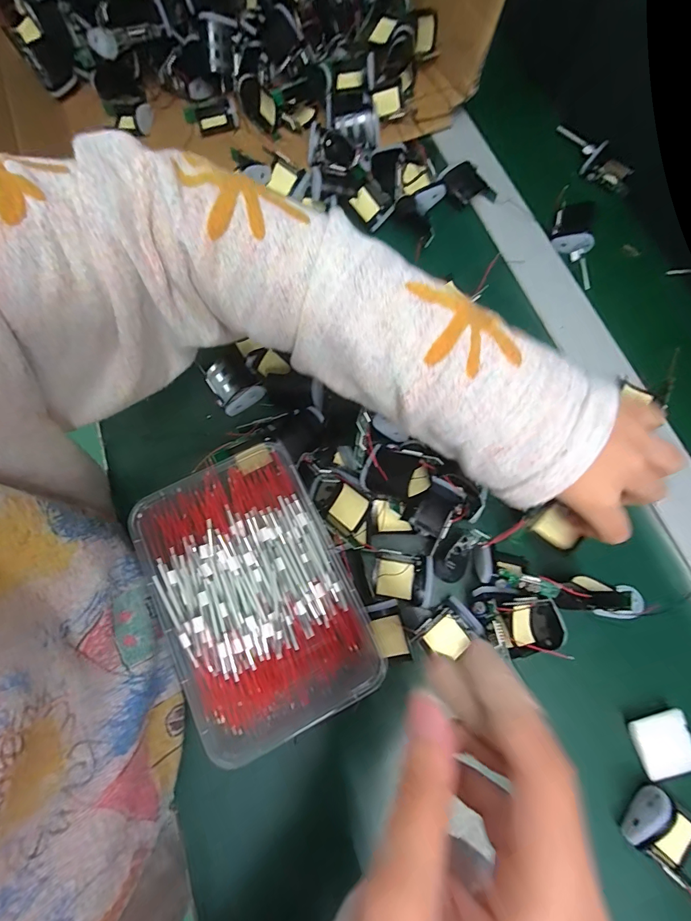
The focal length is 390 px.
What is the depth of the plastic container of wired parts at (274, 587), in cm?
26.6
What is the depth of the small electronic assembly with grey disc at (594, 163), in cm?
40.7
